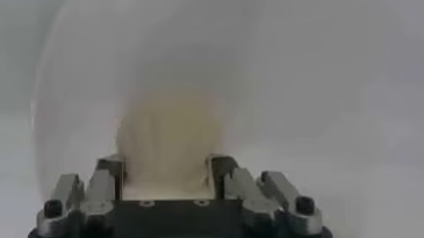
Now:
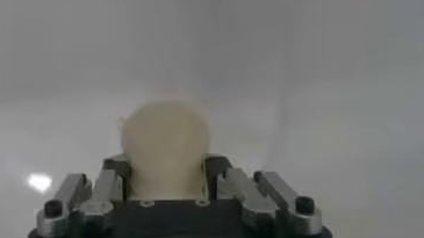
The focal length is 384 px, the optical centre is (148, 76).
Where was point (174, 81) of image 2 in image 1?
[403, 163]
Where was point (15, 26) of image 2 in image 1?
[224, 64]
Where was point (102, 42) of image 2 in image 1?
[324, 100]
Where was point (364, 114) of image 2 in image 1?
out of view
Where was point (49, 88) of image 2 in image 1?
[247, 145]
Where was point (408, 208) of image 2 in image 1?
out of view
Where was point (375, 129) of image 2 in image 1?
out of view
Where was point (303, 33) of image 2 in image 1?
out of view
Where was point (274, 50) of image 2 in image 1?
out of view
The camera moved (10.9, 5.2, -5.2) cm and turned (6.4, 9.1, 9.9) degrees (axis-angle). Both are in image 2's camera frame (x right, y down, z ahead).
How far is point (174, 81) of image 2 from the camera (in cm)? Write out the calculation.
In image 1: (403, 163)
Lens distortion: small
Corrected for the turn = (403, 163) rotated by (-6.4, -9.1, -9.9) degrees = (341, 162)
Disparity in x = 341 - 174 = 167 px
Pixels from centre = 341 - 148 = 193 px
Depth = (focal length · move right - pixels from centre · move ahead) / disparity = (384 · 10.9 - 193 · (-5.2)) / 167 = (4185.6 - (-1003.6)) / 167 = 5189.2 / 167 = 31.1 cm
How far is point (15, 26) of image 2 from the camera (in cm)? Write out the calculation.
In image 1: (224, 64)
Lens distortion: small
Corrected for the turn = (224, 64) rotated by (-6.4, -9.1, -9.9) degrees = (163, 99)
Disparity in x = 163 - 15 = 148 px
Pixels from centre = 163 - 148 = 15 px
Depth = (focal length · move right - pixels from centre · move ahead) / disparity = (384 · 10.9 - 15 · (-5.2)) / 148 = (4185.6 - (-78)) / 148 = 4263.6 / 148 = 28.8 cm
